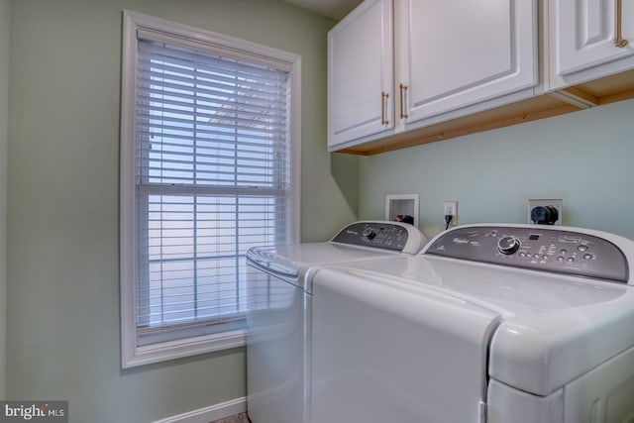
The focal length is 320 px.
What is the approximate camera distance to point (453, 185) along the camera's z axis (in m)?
1.56

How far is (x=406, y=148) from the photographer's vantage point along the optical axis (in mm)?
1821

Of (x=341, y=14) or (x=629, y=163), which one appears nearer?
(x=629, y=163)

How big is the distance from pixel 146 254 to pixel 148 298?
0.23 meters

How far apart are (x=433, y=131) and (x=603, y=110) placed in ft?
1.97

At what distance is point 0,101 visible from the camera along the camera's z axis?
122cm

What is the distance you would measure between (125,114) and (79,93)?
0.19 m

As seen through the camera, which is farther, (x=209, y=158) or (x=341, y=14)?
(x=341, y=14)

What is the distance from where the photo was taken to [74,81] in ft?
4.63

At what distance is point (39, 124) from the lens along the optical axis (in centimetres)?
135

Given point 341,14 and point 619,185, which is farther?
point 341,14

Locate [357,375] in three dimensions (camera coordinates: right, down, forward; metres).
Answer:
(0.10, 0.43, 0.82)

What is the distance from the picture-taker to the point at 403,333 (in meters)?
0.68

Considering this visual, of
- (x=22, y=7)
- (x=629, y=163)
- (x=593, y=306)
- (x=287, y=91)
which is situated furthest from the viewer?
(x=287, y=91)

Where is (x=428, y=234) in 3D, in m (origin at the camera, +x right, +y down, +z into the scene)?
(0.59, 0.12, 1.68)

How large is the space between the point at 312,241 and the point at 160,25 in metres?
1.42

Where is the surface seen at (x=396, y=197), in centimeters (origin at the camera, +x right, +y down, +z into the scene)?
(47, -8, 187)

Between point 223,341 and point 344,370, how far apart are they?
3.54ft

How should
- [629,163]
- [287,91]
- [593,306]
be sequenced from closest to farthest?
[593,306], [629,163], [287,91]

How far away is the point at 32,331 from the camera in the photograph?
133cm

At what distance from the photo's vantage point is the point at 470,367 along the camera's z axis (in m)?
0.55

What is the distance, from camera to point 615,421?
0.61m

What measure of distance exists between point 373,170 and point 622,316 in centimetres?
157
